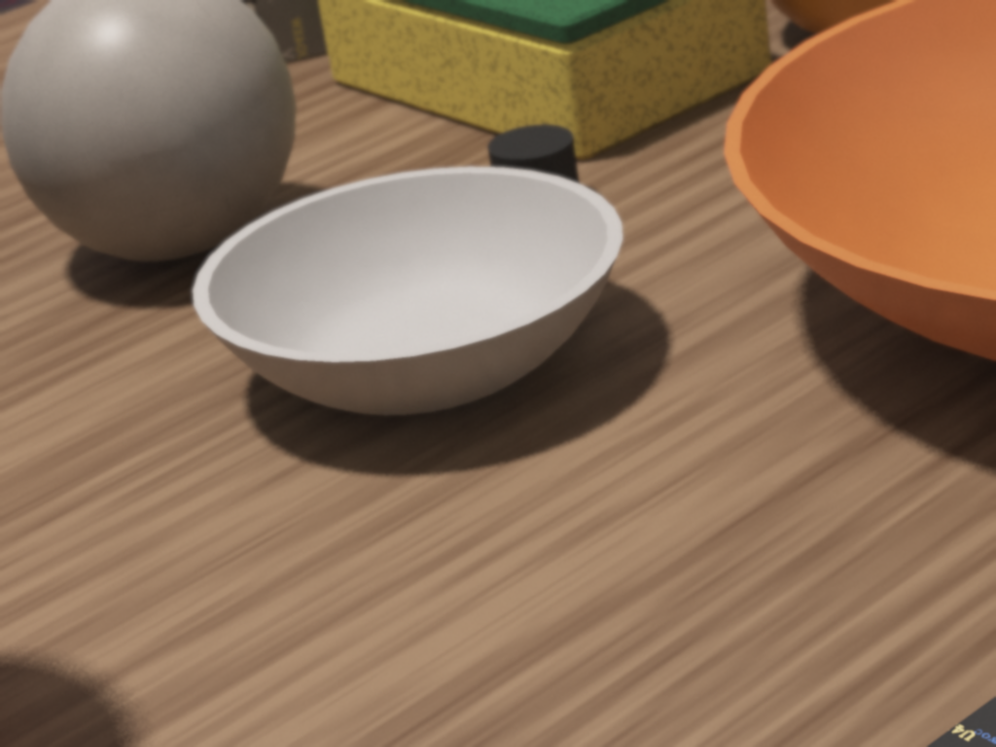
- In terms of depth, which comes first from the camera: the ball near x=148, y=122 or the point at x=485, y=617?
= point at x=485, y=617
- What's the depth to the point at x=785, y=418, in centimetres? Roughly is fine.
= 42
- I'm trying to tell which is farther from the camera, the point at x=837, y=265 or the bowl near x=411, y=286.
= bowl near x=411, y=286
- Out of the point at x=130, y=125 and the point at x=481, y=624, which one is the farther away?
= point at x=130, y=125
- Give an estimate of the distance between the bowl near x=411, y=286 and the ball near x=148, y=122. [centimetres] Roughly is fine.
= 7
- Checking: how far is the point at x=130, y=125 from the point at x=837, y=265, in centimetres? Roughly is fine.
= 17
- How far do you reckon the point at x=888, y=323 is from the point at x=485, y=617, in centimetres? Roughly is fine.
= 12
